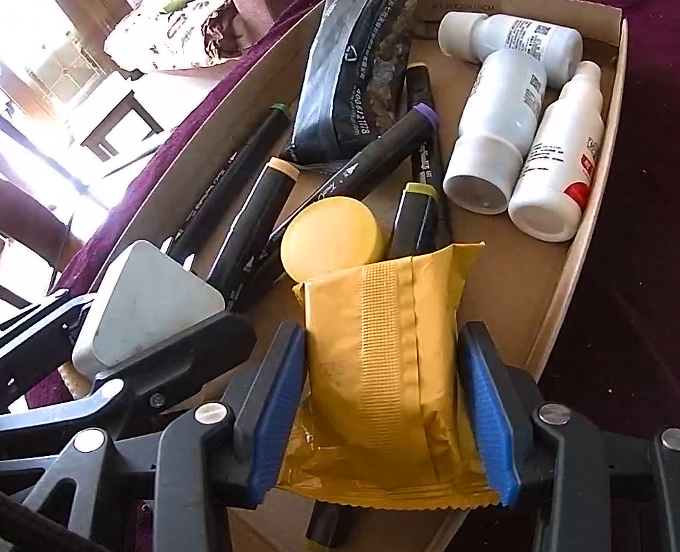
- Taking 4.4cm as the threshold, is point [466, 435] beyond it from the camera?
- yes
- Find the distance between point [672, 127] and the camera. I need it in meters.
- 0.149m
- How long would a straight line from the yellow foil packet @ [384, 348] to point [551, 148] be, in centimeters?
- 10.1cm
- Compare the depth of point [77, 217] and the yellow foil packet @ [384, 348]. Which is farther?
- point [77, 217]
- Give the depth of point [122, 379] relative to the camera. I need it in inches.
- 4.2in
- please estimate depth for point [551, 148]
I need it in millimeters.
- 140mm
